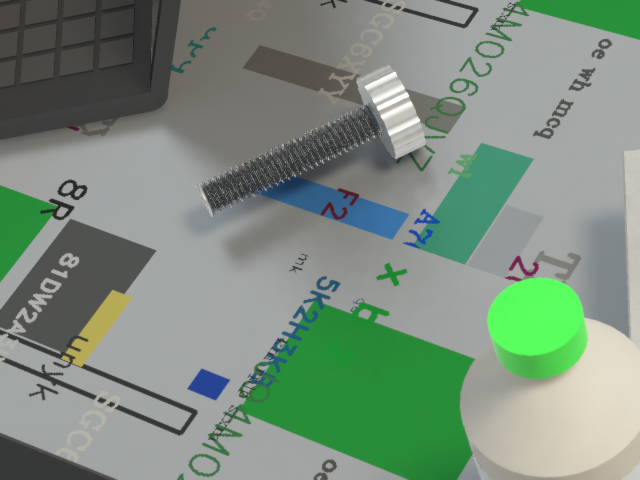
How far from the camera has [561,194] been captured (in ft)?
2.893

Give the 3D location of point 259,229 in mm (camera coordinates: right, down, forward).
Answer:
(-26, -4, 908)

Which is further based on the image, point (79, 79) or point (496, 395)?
point (79, 79)

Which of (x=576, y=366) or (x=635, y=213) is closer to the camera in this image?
(x=576, y=366)

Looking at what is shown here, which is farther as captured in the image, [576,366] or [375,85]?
[375,85]

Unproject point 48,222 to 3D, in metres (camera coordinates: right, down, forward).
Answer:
(-0.120, -0.008, 0.940)

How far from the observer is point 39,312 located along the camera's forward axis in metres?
0.908

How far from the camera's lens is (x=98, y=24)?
0.994 meters

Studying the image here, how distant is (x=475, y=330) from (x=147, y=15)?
245 millimetres

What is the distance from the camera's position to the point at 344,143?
901 mm

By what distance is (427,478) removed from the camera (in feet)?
2.661

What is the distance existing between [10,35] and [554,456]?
42.6 centimetres

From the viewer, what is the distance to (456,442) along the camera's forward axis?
2.684 feet

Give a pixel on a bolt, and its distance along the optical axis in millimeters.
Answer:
[328,140], 897 millimeters

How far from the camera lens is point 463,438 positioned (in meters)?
0.818

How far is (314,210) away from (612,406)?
0.258m

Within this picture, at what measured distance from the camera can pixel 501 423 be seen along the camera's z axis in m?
0.683

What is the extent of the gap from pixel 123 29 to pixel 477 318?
0.793 feet
